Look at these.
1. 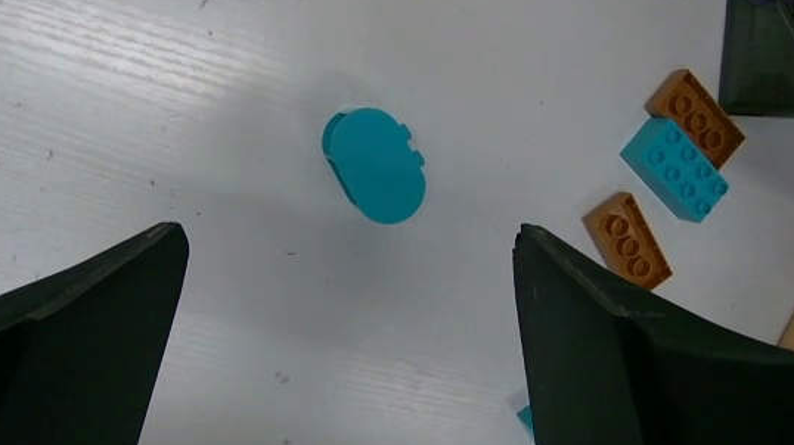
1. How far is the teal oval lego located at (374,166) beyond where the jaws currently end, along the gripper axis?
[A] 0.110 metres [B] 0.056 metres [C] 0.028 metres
[A]
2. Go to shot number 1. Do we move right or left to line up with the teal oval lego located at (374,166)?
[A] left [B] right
[B]
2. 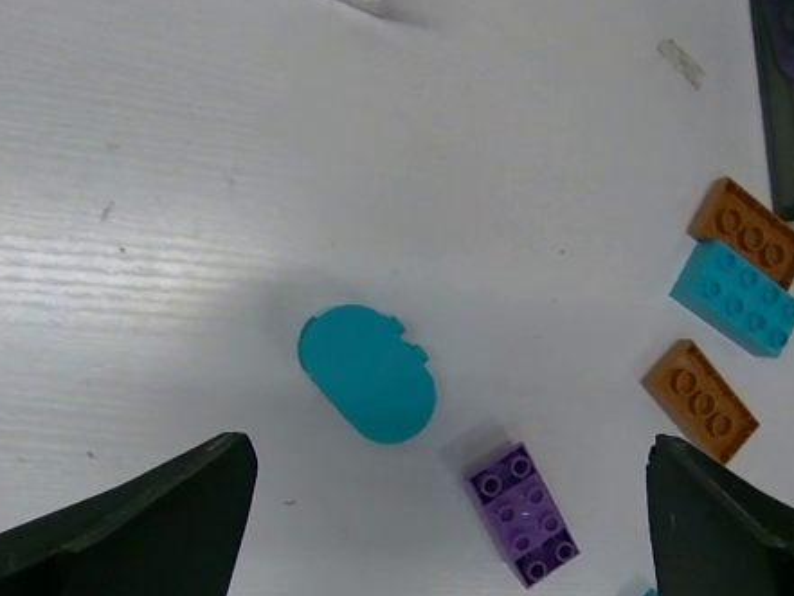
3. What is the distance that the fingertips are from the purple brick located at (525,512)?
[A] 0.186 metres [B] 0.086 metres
[A]
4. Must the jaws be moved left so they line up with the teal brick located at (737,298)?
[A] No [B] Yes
[A]
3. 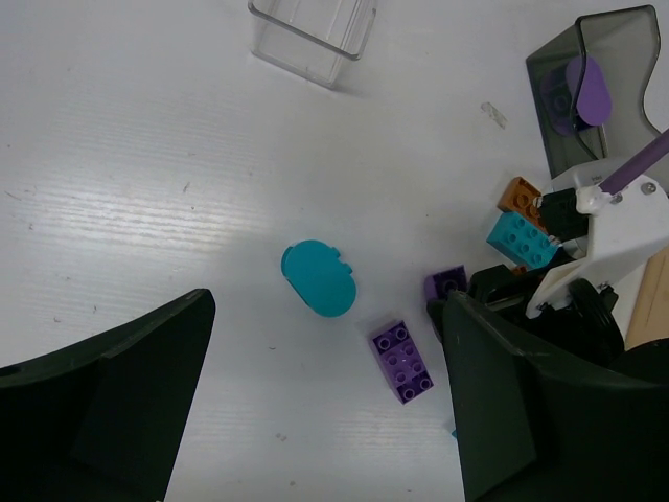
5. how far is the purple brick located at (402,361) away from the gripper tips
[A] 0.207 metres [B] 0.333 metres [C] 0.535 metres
[A]
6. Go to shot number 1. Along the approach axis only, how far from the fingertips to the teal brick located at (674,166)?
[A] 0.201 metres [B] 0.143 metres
[B]
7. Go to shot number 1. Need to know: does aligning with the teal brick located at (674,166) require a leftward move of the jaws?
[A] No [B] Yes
[A]
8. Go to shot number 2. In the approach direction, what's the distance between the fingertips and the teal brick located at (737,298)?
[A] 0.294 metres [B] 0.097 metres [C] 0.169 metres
[C]
